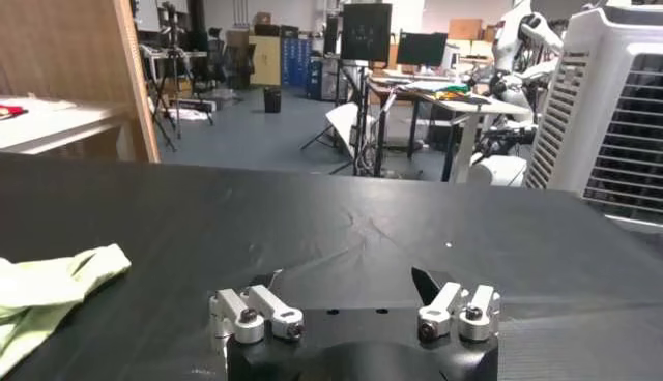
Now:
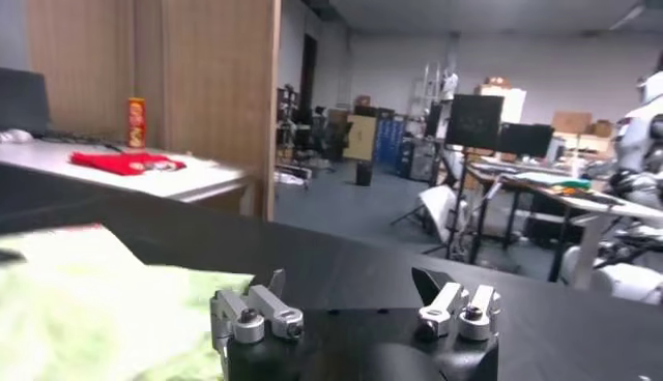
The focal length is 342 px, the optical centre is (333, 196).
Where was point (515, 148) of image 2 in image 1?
[412, 59]
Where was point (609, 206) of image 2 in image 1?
[478, 106]
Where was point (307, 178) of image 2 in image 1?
[211, 111]
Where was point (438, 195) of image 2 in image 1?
[346, 113]
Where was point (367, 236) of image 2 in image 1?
[279, 164]
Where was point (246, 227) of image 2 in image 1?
[95, 170]
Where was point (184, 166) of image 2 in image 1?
[25, 111]
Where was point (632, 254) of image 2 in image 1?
[505, 146]
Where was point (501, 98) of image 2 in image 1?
[389, 6]
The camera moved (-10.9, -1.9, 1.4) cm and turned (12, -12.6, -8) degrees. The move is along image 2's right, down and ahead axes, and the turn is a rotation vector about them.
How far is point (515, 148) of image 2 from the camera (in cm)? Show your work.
Match in image 1: (412, 59)
Lens distortion: small
Without the rotation = (412, 59) rotated by (-12, 12.6, 8) degrees = (504, 147)
Parallax in x = 504 - 515 = -11 px
Pixels from centre = 504 - 333 = 171 px
Depth = (focal length * move right - pixels from centre * move ahead) / parallax = (342 * (-10.9) - 171 * 1.4) / (-11) = (-3727.8 - 239.4) / (-11) = -3967.2 / (-11) = 360.7 cm
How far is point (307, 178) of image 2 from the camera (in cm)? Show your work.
Match in image 1: (211, 111)
Lens distortion: small
Without the rotation = (211, 111) rotated by (-12, 12.6, 8) degrees = (300, 177)
Parallax in x = 300 - 307 = -7 px, too small to triangulate
Depth by eye: about 513.7 cm
